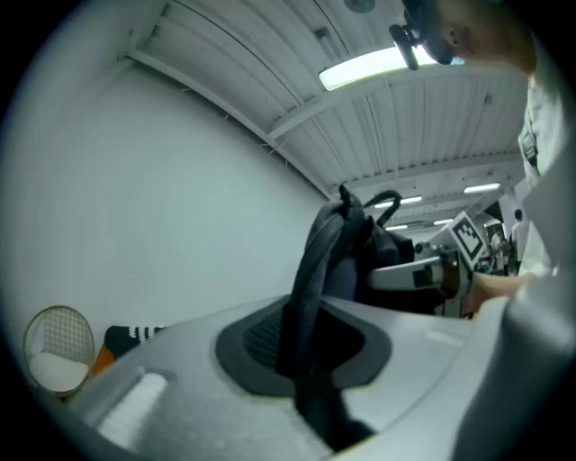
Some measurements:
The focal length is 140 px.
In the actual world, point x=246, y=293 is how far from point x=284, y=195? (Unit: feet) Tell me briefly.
Straight line: 5.1 ft.
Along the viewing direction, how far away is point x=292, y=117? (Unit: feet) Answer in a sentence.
That's 4.5 ft.
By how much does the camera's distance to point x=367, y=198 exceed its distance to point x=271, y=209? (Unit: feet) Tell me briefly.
By about 5.8 ft.
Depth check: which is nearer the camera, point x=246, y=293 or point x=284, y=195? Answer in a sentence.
I'd say point x=246, y=293.
